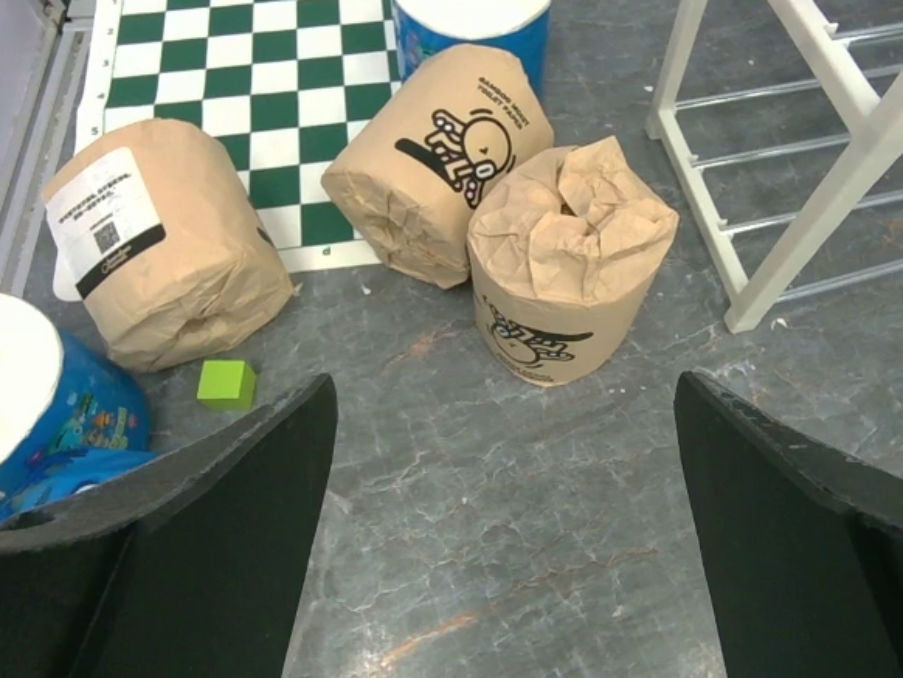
If a tape measure were stretched from the small green block located at (227, 382) to the labelled tan roll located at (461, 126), which way would it unroll in the image, right or left?
a) right b) left
=> a
If a sheet slid horizontally across the camera's lens and covered the small green block located at (227, 382) before the labelled tan roll, which side did it come in from, right or left?
a) left b) right
=> a
